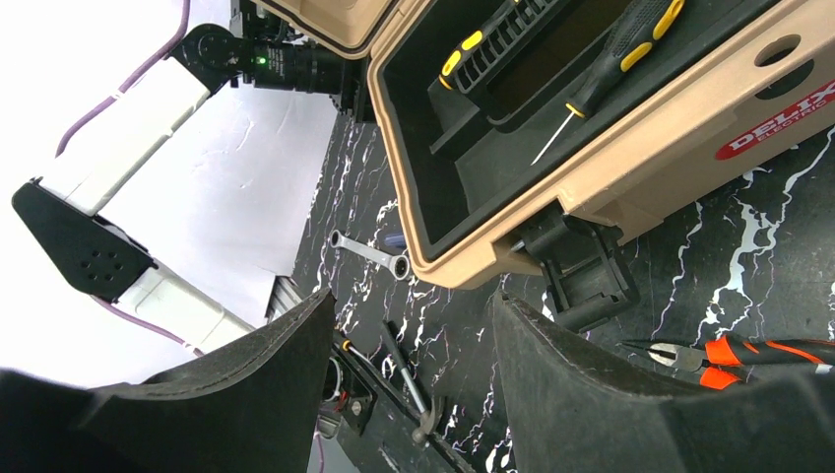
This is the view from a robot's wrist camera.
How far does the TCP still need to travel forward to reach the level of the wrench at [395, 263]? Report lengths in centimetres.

28cm

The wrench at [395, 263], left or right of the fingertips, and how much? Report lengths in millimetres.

left: 26mm

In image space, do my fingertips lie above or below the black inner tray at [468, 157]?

below

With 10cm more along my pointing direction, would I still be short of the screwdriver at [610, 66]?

yes

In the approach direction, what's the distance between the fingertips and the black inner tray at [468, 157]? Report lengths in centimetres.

20cm

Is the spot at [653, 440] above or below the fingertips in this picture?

below

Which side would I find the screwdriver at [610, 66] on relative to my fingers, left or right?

right

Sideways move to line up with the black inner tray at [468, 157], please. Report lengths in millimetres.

right: 45mm

